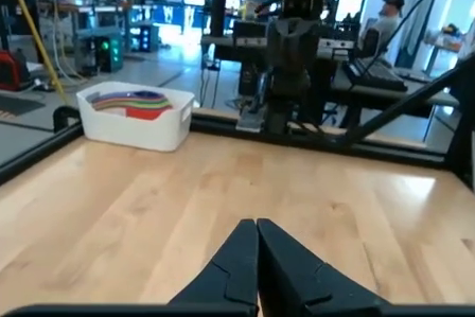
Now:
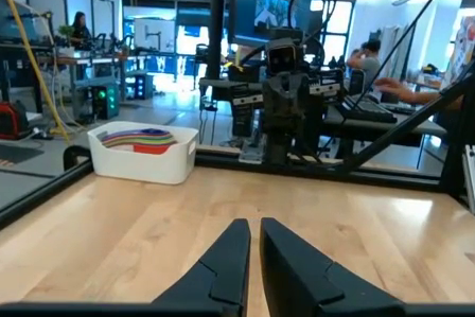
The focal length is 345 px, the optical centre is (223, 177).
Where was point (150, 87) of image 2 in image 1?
[155, 39]
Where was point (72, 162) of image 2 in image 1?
[62, 124]
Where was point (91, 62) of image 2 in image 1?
[94, 10]
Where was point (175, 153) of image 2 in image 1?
[168, 119]
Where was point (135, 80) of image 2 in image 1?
[140, 31]
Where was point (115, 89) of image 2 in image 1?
[118, 40]
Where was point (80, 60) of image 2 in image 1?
[81, 8]
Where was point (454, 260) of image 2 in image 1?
[449, 246]
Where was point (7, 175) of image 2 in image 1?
[9, 128]
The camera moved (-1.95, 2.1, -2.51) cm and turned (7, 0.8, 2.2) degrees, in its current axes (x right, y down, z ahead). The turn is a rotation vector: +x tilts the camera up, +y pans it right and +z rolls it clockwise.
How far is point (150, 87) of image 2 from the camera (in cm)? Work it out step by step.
Same point in image 1: (155, 39)
Lens distortion: small
Corrected for the turn = (155, 39) rotated by (-7, -0.8, -2.2) degrees = (148, 88)
Parallax in x = 148 - 150 = -2 px, too small to triangulate
Depth by eye ≈ 509.6 cm
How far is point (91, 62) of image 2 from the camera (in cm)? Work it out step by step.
Same point in image 1: (94, 10)
Lens distortion: small
Corrected for the turn = (94, 10) rotated by (-7, -0.8, -2.2) degrees = (90, 63)
Parallax in x = 90 - 91 = -1 px, too small to triangulate
Depth by eye ≈ 467.9 cm
